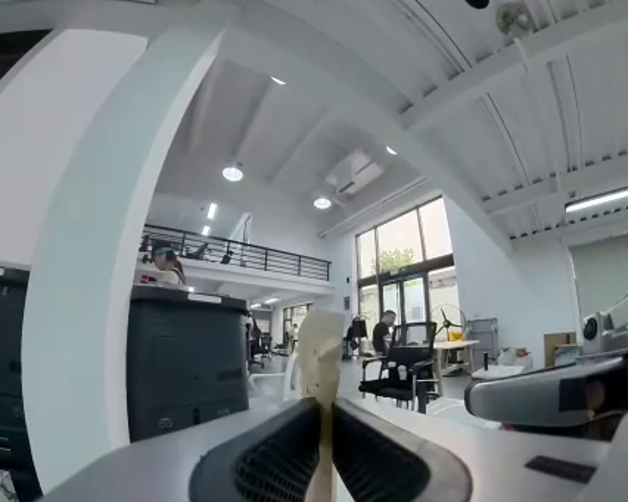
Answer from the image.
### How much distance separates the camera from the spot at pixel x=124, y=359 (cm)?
48.5 centimetres

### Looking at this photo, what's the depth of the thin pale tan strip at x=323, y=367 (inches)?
3.9 inches

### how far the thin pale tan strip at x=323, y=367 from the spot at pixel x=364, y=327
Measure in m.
6.164 metres

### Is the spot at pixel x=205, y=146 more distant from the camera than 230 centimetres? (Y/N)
Y

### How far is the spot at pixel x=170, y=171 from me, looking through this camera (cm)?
519.9 centimetres

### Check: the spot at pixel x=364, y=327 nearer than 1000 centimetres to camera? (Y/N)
Y

